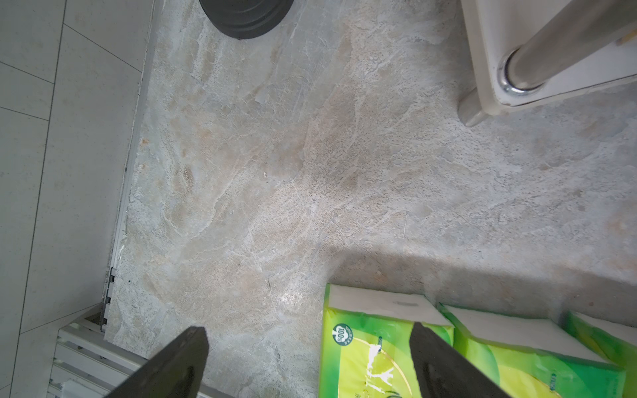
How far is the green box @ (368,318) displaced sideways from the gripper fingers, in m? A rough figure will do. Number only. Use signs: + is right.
0.04
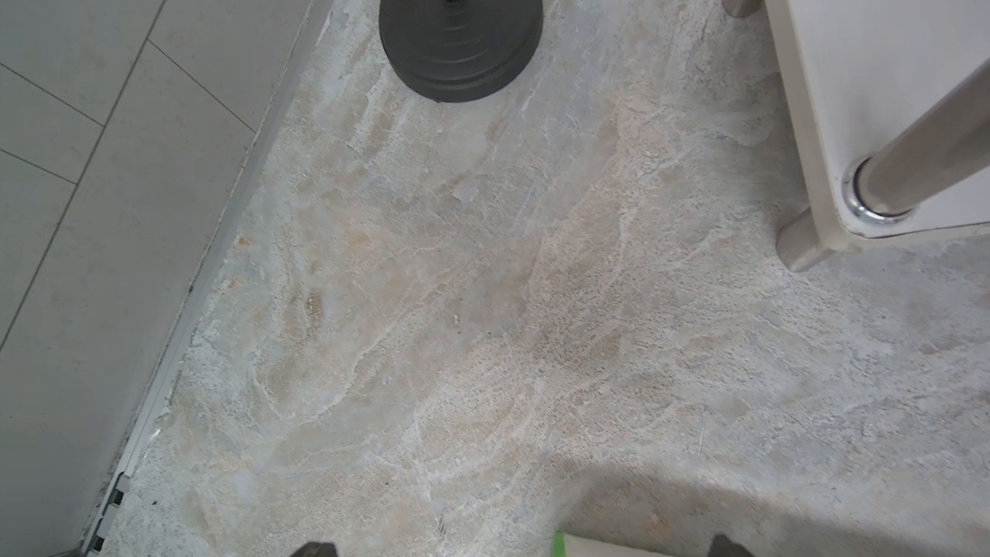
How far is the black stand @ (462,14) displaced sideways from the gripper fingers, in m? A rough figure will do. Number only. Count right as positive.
-0.04
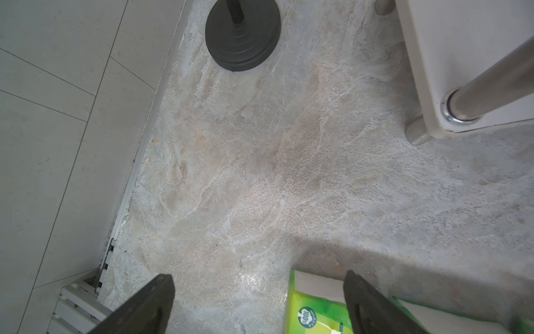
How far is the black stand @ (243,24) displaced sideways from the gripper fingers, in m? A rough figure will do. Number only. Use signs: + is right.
-0.02
